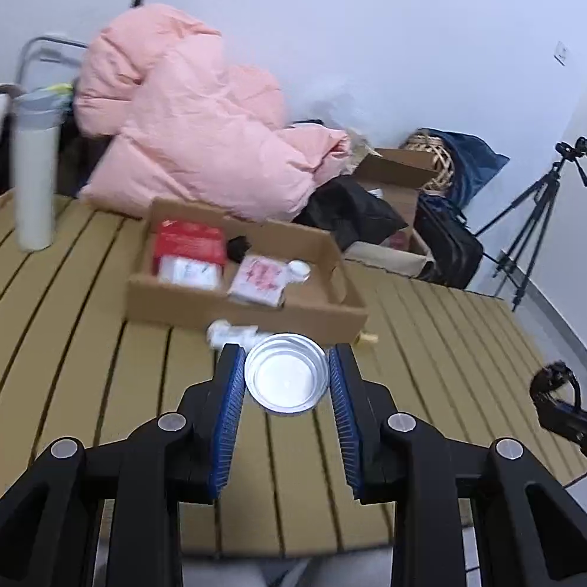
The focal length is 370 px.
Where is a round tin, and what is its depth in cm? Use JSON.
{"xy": [287, 381], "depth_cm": 11.4}
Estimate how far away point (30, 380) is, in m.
0.29
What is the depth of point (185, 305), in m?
0.40
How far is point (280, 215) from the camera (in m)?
0.64
